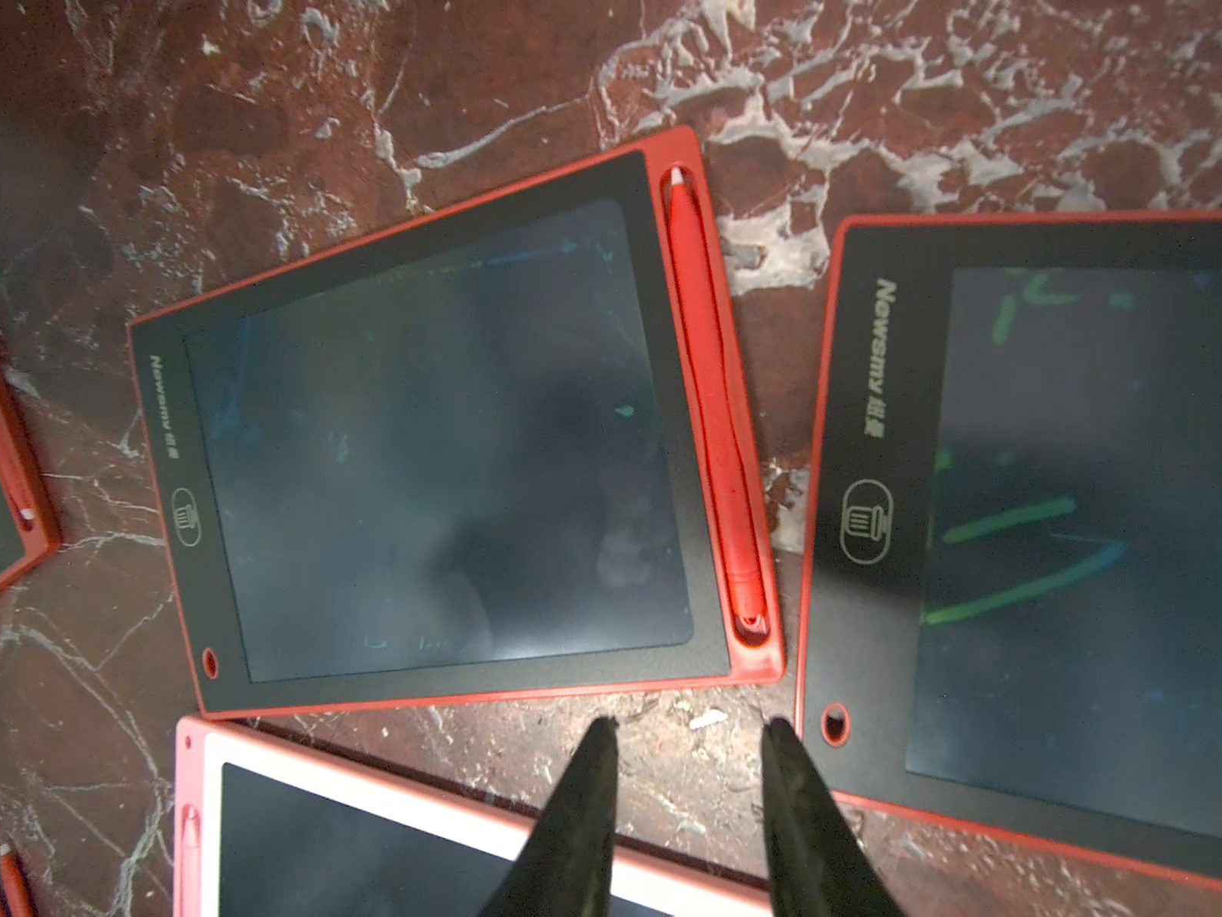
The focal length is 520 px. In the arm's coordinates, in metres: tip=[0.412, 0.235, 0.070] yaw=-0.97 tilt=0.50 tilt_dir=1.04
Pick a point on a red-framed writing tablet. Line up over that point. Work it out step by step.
Red-framed writing tablet: pixel (442, 427)
Spot straight below the gripper: (730, 641)
Offset right in the image ≈ -0.092 m
Offset up in the image ≈ 0.056 m
Image right, in the arm's axes = (cos(yaw), sin(yaw)) = (cos(-0.97), sin(-0.97)) = (0.565, -0.825)
Image up, in the arm's axes = (-sin(yaw), cos(yaw)) = (0.825, 0.565)
Move = offset right × image right + offset up × image up = -0.092 × (0.565, -0.825) + 0.056 × (0.825, 0.565) = (-0.006, 0.108) m
Goal = tip + move = (0.412, 0.235) + (-0.006, 0.108) = (0.406, 0.343) m
Length of the move = √((-0.006)² + 0.108²) = 0.108 m
Lined up before moving (within 0.02 m)? 0.108 ≥ 0.02, so no
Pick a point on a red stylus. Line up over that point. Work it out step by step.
Red stylus: pixel (712, 396)
Spot straight below the gripper: (730, 641)
Offset right in the image ≈ -0.006 m
Offset up in the image ≈ 0.064 m
Image right, in the arm's axes = (cos(yaw), sin(yaw)) = (cos(-0.97), sin(-0.97)) = (0.565, -0.825)
Image up, in the arm's axes = (-sin(yaw), cos(yaw)) = (0.825, 0.565)
Move = offset right × image right + offset up × image up = -0.006 × (0.565, -0.825) + 0.064 × (0.825, 0.565) = (0.049, 0.041) m
Goal = tip + move = (0.412, 0.235) + (0.049, 0.041) = (0.461, 0.276) m
Length of the move = √(0.049² + 0.041²) = 0.064 m
Lined up before moving (within 0.02 m)? 0.064 ≥ 0.02, so no
